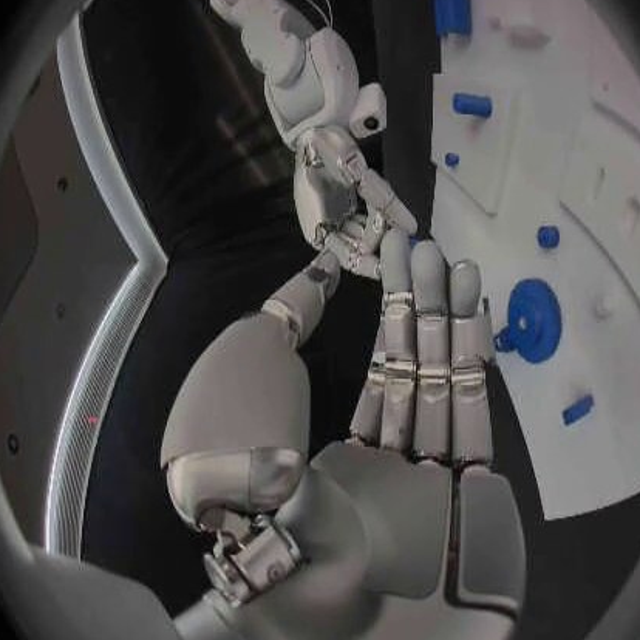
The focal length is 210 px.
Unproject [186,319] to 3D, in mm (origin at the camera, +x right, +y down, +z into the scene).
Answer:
(-804, -5, 1126)

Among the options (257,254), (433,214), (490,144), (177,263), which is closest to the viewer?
(490,144)

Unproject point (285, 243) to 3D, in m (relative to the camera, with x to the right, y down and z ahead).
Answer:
(-0.209, -0.362, 1.209)

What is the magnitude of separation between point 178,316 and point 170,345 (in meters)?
0.200

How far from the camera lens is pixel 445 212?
278 mm

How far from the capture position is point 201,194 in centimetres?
127.9

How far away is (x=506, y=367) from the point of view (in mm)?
171

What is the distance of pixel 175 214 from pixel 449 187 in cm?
188.6

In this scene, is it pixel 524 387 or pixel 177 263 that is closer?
pixel 524 387

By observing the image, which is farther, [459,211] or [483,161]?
[459,211]

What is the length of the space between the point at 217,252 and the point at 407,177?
1437mm

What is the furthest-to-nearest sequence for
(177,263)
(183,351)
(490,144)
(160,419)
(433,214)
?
(177,263)
(183,351)
(160,419)
(433,214)
(490,144)

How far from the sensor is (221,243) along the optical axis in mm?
1537

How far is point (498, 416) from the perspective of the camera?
20.2 centimetres

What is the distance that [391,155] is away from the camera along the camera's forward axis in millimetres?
521

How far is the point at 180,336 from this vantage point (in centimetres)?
105.8

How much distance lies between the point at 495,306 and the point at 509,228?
78 mm

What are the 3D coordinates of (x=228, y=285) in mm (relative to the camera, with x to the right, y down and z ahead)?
(-539, -162, 1165)

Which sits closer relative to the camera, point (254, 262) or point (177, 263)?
point (254, 262)

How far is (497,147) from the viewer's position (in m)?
0.122

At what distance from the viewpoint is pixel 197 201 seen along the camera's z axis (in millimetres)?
1332

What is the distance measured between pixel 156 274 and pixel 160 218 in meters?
0.409

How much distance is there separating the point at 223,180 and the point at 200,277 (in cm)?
55.4
